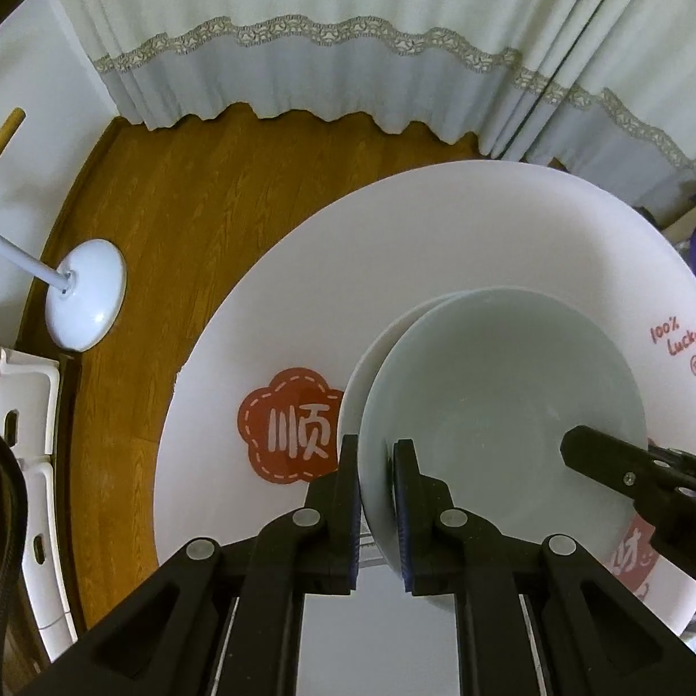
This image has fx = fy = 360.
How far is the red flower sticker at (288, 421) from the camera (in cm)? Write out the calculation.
Actual span ~ 7.4 cm
Endpoints: (283, 483), (293, 368)
Span in the image = sqrt((293 - 283)**2 + (483 - 368)**2) = 115 px
Depth = focal length * actual span / span in the image = 360 * 7.4 / 115 = 23.2 cm
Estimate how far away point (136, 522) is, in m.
0.826
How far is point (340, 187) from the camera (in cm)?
102.3
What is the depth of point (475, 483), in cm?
15.5
